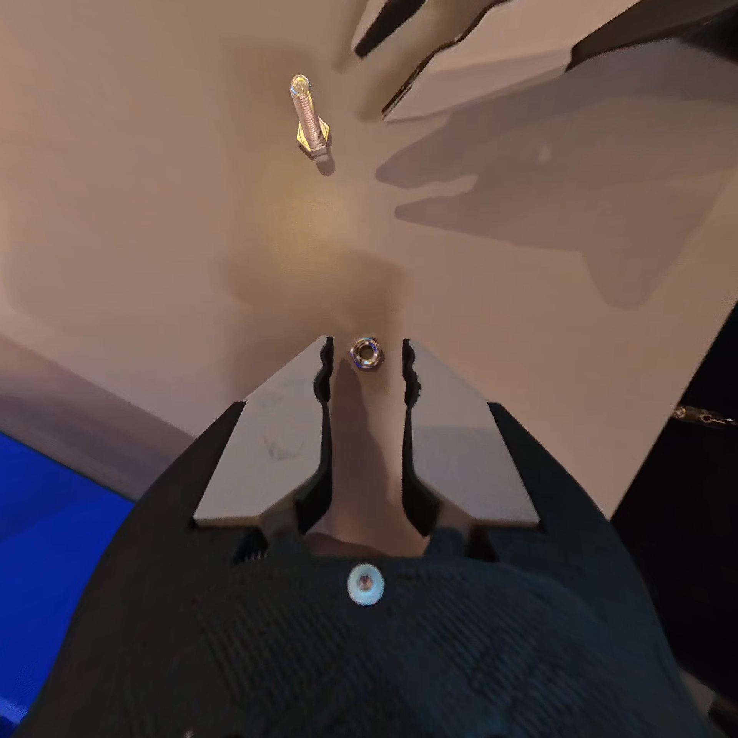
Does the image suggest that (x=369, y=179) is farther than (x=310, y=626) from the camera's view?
Yes

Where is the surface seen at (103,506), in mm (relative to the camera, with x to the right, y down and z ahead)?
(-147, 76, 172)

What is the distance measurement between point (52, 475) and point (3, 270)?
0.122 meters

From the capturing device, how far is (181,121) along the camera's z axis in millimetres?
172

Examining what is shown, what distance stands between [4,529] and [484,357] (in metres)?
0.241

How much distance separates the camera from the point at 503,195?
0.575 feet

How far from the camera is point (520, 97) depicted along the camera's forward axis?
0.560ft

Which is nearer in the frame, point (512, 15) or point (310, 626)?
point (310, 626)

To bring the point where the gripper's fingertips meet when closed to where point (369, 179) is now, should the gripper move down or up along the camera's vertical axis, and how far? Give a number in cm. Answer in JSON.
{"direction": "up", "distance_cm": 9.2}

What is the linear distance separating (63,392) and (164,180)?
138mm

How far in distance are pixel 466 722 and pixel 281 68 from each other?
9.96 inches

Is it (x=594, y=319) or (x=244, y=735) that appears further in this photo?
(x=594, y=319)

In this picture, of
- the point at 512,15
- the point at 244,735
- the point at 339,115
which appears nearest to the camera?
the point at 244,735

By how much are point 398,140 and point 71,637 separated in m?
0.219

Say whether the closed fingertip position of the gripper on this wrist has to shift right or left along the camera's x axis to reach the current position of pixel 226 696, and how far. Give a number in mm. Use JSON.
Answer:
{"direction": "left", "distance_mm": 18}

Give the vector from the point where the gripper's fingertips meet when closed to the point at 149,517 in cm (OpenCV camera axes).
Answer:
(-4.4, 4.5, -9.0)

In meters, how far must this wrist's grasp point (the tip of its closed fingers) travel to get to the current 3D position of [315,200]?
0.089

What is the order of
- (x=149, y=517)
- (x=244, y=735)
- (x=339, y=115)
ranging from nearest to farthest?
1. (x=244, y=735)
2. (x=149, y=517)
3. (x=339, y=115)

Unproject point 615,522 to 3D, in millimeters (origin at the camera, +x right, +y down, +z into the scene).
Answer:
(227, 142, 285)

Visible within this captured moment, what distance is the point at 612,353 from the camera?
0.183 meters

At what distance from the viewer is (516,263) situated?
17.8cm

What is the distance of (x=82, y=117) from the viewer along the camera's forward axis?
0.562 feet

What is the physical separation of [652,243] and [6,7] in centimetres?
37.8

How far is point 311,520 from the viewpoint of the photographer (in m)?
0.075

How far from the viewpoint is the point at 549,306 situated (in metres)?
0.180

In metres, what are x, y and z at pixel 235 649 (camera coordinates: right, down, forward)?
(-0.019, 0.039, 0.043)

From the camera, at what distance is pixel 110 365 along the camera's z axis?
0.601ft
